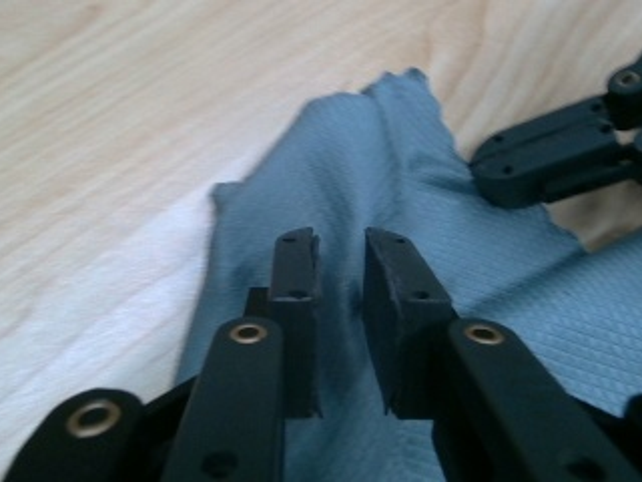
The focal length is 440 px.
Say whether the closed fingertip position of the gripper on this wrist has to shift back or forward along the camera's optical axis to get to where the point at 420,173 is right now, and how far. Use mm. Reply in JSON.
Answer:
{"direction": "forward", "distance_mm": 38}

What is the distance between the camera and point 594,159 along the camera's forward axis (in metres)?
0.13

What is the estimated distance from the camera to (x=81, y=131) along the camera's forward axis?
148mm

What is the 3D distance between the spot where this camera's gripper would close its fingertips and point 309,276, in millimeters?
33

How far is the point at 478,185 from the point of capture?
0.15 meters

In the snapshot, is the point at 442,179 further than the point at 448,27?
No

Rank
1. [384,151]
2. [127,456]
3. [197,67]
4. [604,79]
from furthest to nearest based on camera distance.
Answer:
[604,79] → [197,67] → [384,151] → [127,456]

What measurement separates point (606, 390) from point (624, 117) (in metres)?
0.09

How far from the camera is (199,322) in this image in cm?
11.2

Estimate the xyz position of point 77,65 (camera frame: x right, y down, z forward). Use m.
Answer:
(-0.093, -0.067, 0.160)

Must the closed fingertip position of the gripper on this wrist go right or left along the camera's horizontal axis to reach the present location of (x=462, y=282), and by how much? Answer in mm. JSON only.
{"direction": "right", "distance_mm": 38}

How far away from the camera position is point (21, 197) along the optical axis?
0.14m

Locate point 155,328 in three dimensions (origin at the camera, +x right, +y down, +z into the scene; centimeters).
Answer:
(-4.8, 2.5, 12.4)

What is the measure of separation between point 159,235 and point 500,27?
0.578 ft

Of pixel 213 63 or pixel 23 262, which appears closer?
pixel 23 262

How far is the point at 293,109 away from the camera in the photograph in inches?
6.50

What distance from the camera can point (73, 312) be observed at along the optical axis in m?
0.12

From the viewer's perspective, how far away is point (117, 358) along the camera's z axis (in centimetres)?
11.9

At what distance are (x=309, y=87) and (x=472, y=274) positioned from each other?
9.4 cm

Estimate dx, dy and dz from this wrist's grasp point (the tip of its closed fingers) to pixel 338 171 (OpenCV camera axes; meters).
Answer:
(0.001, -0.027, 0.012)

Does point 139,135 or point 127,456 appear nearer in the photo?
point 127,456

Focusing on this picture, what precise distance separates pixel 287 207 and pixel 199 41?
0.321ft

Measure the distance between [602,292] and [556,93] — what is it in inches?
4.09

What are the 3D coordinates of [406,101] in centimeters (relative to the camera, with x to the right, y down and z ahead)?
(3.2, -5.3, 16.6)

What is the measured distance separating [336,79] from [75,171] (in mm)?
103

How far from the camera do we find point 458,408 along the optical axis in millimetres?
65

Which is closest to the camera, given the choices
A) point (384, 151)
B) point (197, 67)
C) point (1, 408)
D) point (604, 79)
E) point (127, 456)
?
point (127, 456)
